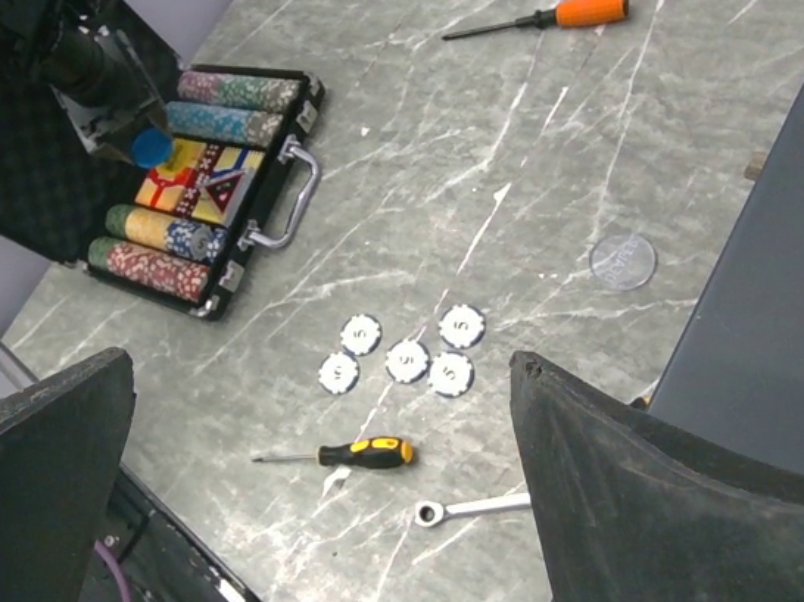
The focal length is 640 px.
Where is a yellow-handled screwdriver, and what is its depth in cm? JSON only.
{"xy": [380, 452], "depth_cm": 52.3}
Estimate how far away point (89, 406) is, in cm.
12.1
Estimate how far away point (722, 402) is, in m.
0.183
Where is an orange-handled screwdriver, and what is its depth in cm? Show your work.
Position in the image: (598, 9)
Opposite edges: (445, 39), (627, 3)
Size in pixels = sqrt((627 - 445)^2 + (39 - 3)^2) = 186 px
Actual size ≈ 18.2 cm
Distance = focal length * actual size / size in pixels = 640 * 18.2 / 186 = 62.6 cm
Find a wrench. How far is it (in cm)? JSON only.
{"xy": [433, 511], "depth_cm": 51.1}
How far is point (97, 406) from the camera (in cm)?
12.6
